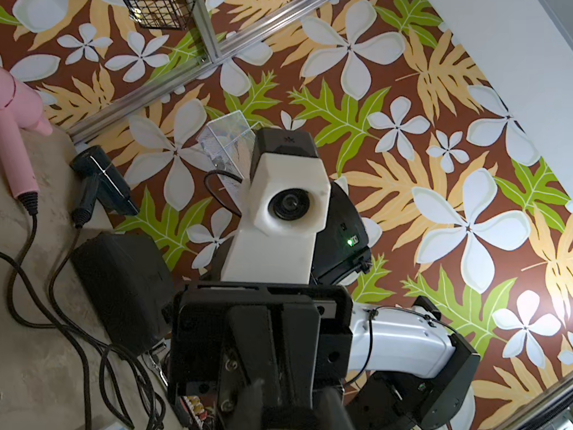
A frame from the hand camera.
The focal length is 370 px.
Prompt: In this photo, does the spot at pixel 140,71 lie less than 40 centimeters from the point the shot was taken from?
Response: no

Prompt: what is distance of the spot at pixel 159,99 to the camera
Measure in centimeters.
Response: It's about 93.7 centimeters away.

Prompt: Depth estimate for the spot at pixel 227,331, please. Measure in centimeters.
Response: The depth is 18.5 centimeters.

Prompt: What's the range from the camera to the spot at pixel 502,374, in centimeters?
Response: I'd say 80.7 centimeters.

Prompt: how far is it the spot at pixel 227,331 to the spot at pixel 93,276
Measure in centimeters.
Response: approx 49.3 centimeters

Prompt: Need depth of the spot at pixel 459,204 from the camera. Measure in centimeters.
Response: Somewhere near 85.7 centimeters.

